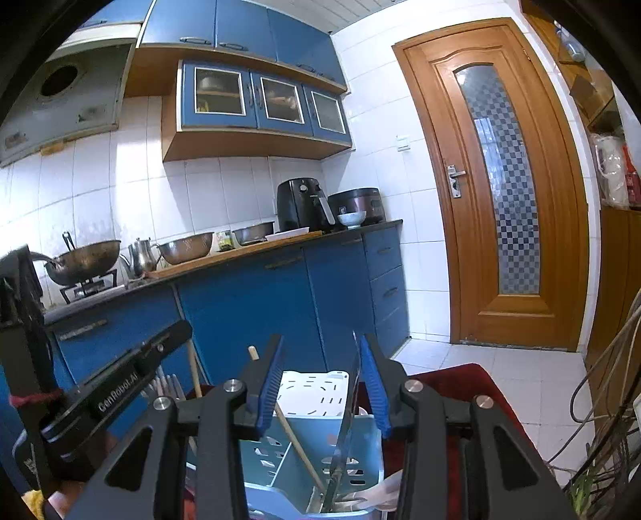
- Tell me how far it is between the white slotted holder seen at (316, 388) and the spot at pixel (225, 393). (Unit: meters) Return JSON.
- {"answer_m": 0.220}
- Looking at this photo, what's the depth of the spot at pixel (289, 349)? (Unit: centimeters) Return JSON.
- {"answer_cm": 83.9}
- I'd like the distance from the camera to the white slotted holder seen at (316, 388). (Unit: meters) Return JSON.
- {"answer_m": 0.272}
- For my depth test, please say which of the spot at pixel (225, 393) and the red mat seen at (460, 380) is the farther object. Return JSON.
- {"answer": "red mat seen at (460, 380)"}
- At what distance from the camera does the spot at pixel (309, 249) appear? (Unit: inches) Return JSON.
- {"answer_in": 35.6}
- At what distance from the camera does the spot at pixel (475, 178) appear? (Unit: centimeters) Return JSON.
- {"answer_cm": 102.8}
